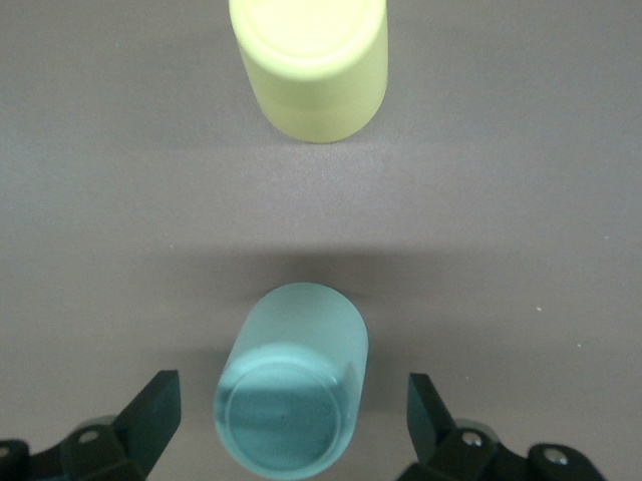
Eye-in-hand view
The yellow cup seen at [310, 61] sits 12.7 cm from the gripper's fingertips.
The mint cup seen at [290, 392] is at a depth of 14.5 cm.
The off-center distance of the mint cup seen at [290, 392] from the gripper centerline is 0.2 cm to the left.
